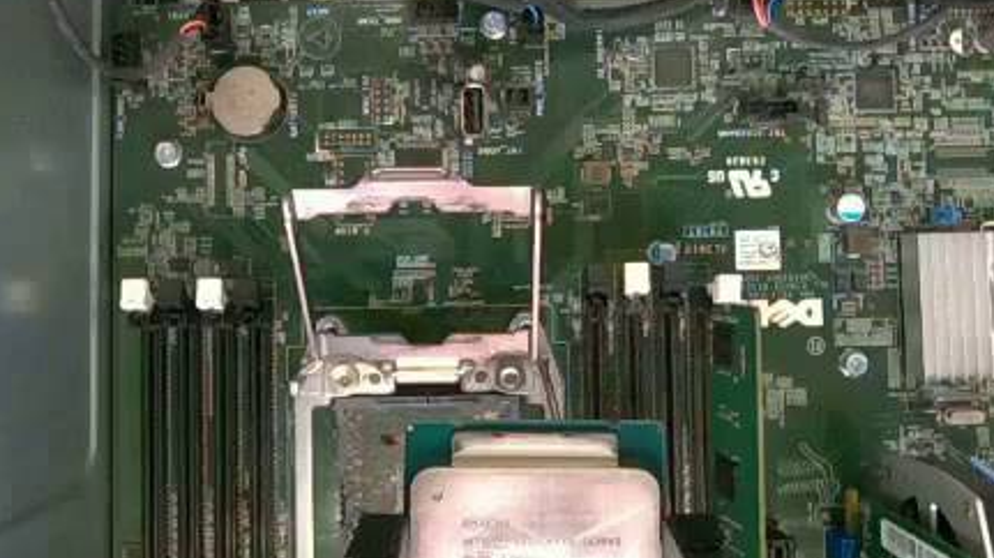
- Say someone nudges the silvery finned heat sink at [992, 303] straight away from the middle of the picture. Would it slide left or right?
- Right
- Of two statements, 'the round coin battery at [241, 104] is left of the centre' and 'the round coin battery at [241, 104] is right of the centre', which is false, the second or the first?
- The second
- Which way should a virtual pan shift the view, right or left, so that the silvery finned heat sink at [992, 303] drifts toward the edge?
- Left
